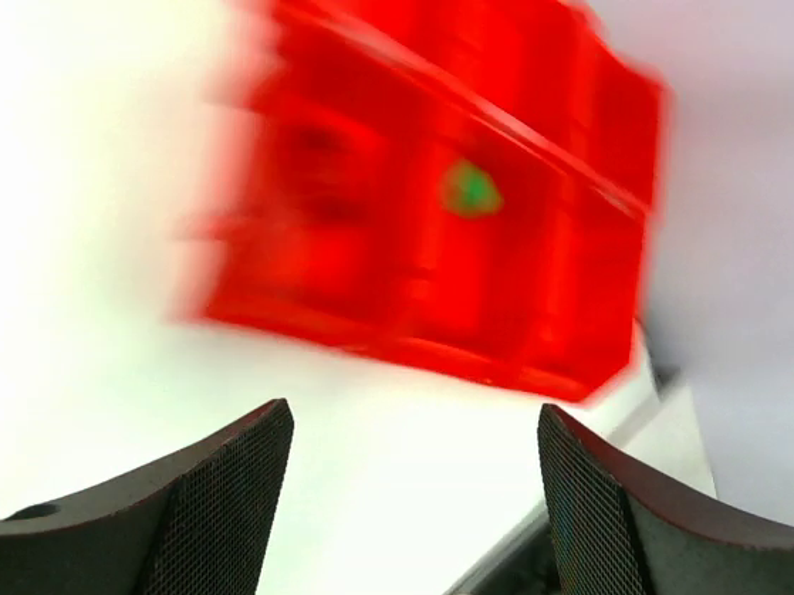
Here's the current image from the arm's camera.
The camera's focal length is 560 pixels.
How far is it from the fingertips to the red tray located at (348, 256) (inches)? Roughly 10.5 inches.
